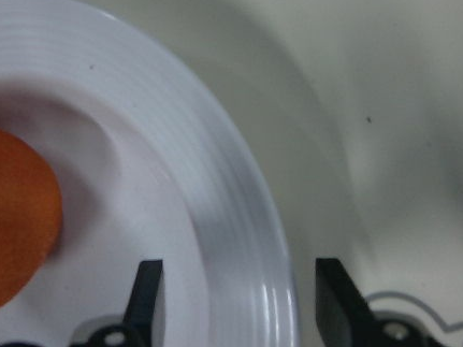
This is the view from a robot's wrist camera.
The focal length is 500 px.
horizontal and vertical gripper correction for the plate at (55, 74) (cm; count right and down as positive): -6.7, -6.8
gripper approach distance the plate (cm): 3.2
